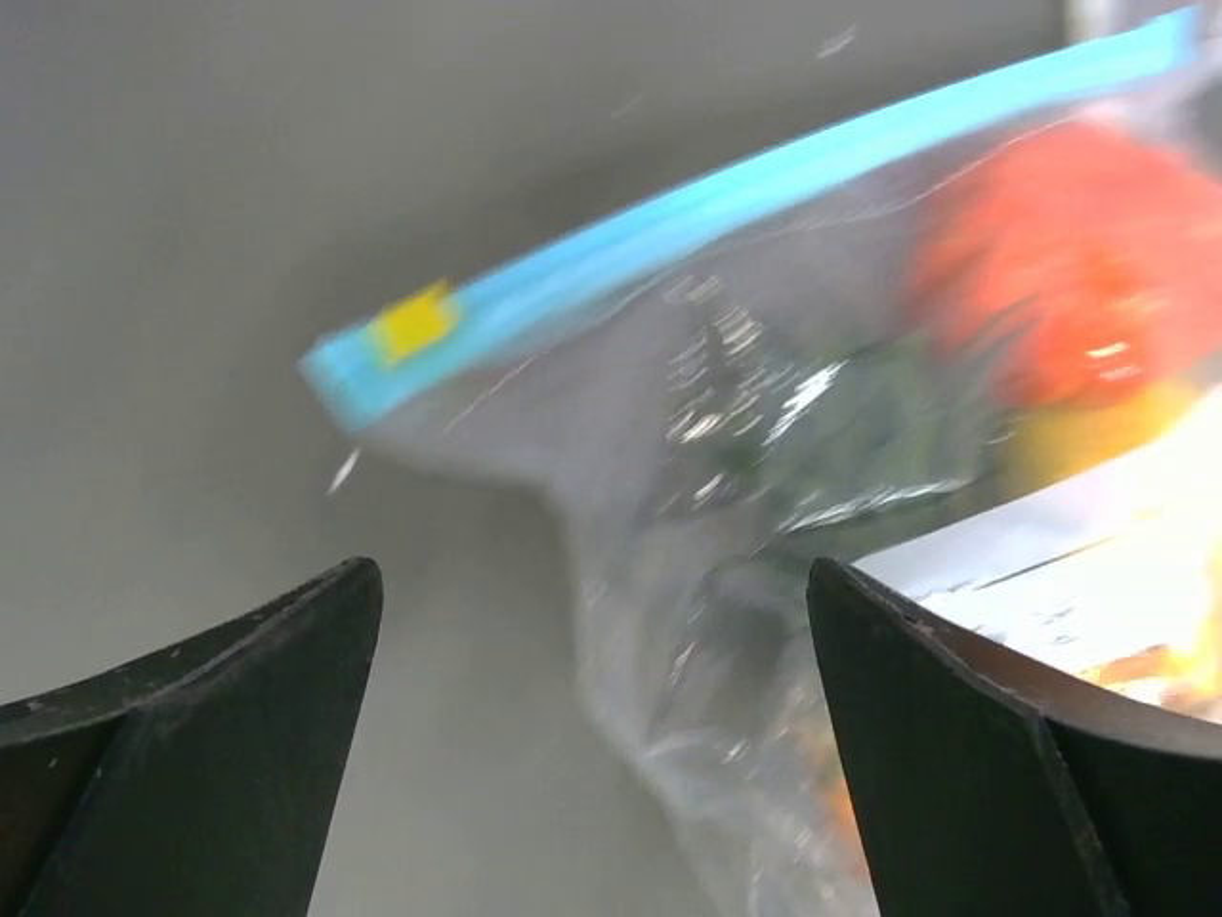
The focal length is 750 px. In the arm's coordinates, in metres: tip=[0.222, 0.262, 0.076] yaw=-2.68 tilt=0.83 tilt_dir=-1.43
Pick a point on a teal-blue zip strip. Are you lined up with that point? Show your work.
Teal-blue zip strip: at (646, 237)
Spot straight below the gripper: (520, 516)
Error right in the picture ≈ 0.014 m
Error up in the picture ≈ 0.066 m
Picture right, in the arm's axes = (cos(yaw), sin(yaw)) = (cos(-2.68), sin(-2.68)) = (-0.895, -0.445)
Picture up, in the arm's axes = (-sin(yaw), cos(yaw)) = (0.445, -0.895)
Move = error right * picture right + error up * picture up = 0.014 * (-0.895, -0.445) + 0.066 * (0.445, -0.895) = (0.017, -0.065) m
Target = tip + move = (0.222, 0.262) + (0.017, -0.065) = (0.239, 0.197) m
Length of the move = sqrt(0.017^2 + (-0.065)^2) = 0.067 m
Lined up (within 0.02 m)? 0.067 >= 0.02, so no
